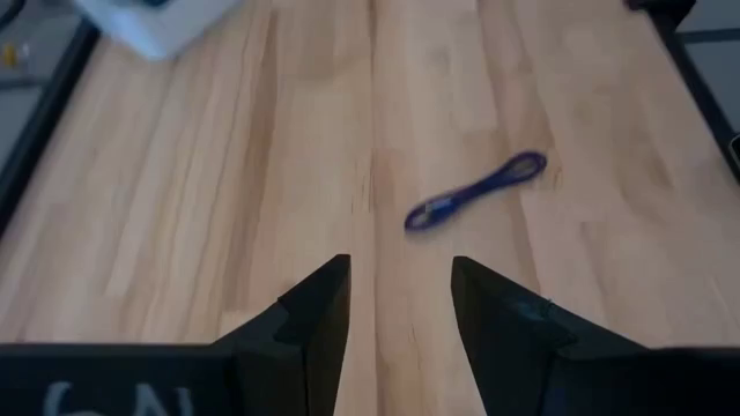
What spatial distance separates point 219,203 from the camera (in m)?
0.384

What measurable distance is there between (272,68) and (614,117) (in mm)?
399

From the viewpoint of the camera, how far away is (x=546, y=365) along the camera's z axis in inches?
2.38

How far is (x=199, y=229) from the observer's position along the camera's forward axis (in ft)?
1.219

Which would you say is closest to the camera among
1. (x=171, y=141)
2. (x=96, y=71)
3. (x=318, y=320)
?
(x=318, y=320)

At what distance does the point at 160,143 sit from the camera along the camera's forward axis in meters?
0.430

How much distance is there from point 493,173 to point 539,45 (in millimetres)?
201

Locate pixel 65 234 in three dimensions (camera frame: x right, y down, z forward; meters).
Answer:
(-0.318, 0.023, 0.383)

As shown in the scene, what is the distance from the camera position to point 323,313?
0.069 meters

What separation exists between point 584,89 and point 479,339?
0.424m

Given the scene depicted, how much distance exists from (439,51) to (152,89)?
1.209ft

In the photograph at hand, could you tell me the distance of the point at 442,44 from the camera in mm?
465

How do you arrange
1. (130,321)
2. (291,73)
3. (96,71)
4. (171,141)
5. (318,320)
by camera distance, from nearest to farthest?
(318,320) < (130,321) < (171,141) < (291,73) < (96,71)

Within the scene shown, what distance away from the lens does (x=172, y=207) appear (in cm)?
38.7

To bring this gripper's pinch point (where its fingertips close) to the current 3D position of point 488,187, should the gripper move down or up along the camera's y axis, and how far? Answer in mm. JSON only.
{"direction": "up", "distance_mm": 42}

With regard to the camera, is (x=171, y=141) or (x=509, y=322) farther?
(x=171, y=141)

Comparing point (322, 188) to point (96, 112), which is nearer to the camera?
point (322, 188)

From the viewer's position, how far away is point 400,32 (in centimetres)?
48.2

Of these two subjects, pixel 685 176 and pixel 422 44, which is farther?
pixel 422 44

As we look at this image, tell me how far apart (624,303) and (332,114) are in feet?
1.110

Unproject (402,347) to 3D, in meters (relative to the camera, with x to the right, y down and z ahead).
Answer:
(0.025, 0.112, 0.308)

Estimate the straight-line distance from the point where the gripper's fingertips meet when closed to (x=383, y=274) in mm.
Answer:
230

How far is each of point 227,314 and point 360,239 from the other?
0.446 ft

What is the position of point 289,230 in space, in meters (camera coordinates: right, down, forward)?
(-0.080, 0.018, 0.363)

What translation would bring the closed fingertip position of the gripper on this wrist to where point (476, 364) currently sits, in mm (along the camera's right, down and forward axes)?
(14, 17, -22)

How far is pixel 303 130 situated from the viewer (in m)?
0.420

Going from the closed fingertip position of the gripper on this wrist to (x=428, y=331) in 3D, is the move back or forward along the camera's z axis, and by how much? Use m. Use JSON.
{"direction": "forward", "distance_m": 0.203}
